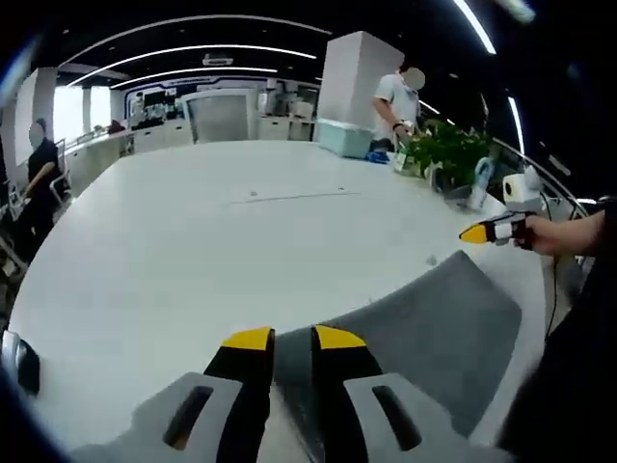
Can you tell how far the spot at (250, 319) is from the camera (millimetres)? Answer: 166 mm
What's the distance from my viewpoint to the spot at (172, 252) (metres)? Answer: 0.216 m
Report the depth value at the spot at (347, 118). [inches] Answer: 109.1 in
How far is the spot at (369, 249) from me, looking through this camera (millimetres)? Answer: 276 mm
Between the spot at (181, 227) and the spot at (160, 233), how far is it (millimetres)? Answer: 34 mm
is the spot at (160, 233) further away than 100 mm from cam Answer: Yes
